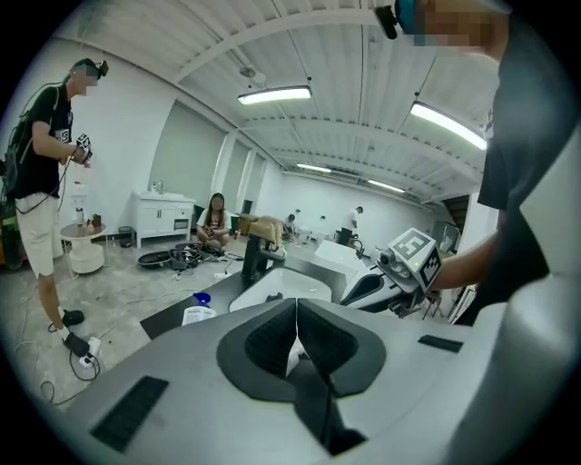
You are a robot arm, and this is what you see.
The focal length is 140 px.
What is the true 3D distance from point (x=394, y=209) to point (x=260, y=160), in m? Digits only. 4.92
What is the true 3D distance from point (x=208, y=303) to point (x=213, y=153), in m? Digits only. 3.64
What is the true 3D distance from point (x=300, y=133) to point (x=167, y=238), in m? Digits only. 3.60
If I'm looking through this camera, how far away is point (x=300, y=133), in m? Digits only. 2.87
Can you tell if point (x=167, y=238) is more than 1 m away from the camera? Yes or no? Yes.
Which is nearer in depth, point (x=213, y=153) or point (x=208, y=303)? point (x=208, y=303)
